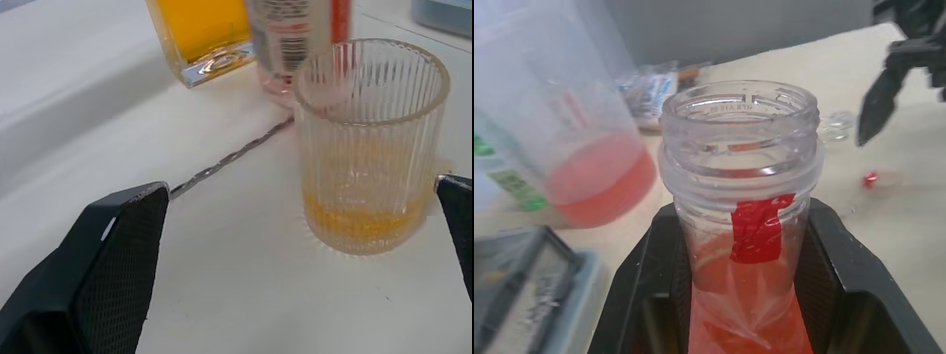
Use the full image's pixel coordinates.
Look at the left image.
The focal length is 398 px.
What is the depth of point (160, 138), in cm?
30.9
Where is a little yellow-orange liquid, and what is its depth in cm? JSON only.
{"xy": [360, 213], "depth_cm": 19.5}
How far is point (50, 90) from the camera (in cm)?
37.7
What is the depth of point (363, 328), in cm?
19.0
